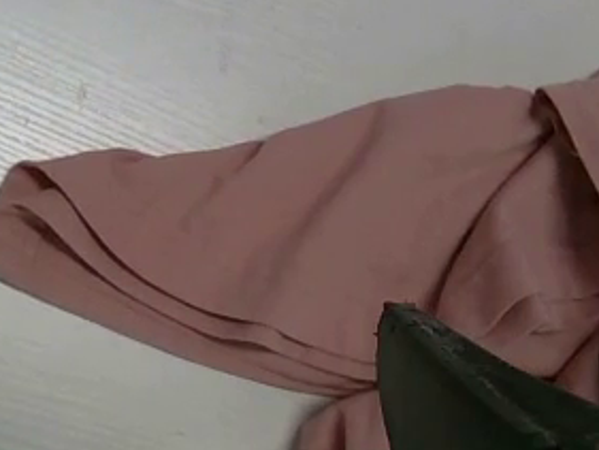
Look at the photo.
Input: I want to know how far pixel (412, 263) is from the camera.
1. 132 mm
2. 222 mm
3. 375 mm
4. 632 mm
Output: 3. 375 mm
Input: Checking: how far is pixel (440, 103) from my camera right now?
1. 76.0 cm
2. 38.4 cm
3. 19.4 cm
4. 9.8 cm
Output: 2. 38.4 cm
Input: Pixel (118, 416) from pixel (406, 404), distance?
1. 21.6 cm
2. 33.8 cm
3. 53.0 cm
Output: 1. 21.6 cm
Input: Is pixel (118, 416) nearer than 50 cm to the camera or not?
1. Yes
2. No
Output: 1. Yes
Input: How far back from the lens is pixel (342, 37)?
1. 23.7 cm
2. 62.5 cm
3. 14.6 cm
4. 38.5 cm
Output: 4. 38.5 cm
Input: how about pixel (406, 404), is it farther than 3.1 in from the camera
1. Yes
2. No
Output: 1. Yes
